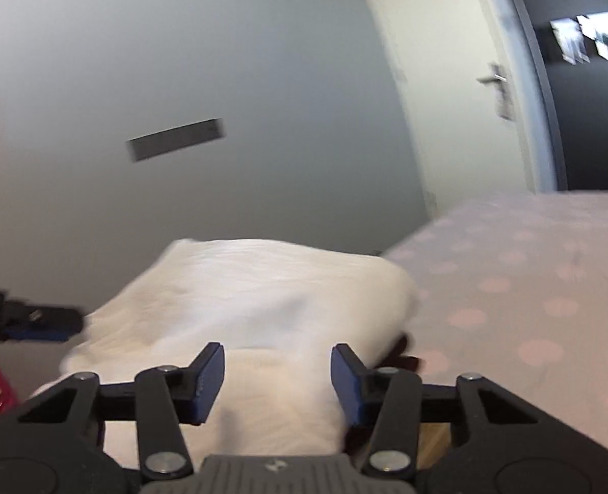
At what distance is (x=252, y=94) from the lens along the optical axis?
1776 millimetres

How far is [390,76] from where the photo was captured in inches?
97.37

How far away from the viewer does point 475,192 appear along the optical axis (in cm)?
243.4

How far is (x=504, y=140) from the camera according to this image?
2.125 m

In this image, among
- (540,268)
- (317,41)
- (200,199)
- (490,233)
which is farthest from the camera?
(317,41)

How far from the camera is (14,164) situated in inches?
43.66

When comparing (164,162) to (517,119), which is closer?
(164,162)

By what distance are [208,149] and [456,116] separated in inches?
65.24

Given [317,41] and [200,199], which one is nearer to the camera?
[200,199]

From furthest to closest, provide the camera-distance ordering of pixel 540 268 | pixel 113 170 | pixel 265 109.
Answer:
pixel 265 109 > pixel 113 170 > pixel 540 268

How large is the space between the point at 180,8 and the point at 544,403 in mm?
1956

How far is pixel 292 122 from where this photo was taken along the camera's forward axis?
193.2 cm

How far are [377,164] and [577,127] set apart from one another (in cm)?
132.8

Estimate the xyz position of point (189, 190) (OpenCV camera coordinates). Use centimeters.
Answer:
(-48.8, -24.4, 158.7)

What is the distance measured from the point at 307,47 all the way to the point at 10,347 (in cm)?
210.9

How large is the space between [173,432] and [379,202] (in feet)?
7.862

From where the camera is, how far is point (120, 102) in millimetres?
1373

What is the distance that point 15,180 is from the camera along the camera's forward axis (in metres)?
1.116

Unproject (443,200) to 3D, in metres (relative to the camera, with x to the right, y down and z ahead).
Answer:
(1.015, -0.341, 2.653)

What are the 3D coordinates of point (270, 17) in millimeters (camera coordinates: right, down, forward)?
(-165, -1264, 1831)

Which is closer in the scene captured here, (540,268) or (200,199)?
(540,268)

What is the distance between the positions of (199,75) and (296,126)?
1.911ft

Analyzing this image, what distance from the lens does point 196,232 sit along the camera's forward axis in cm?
161.2
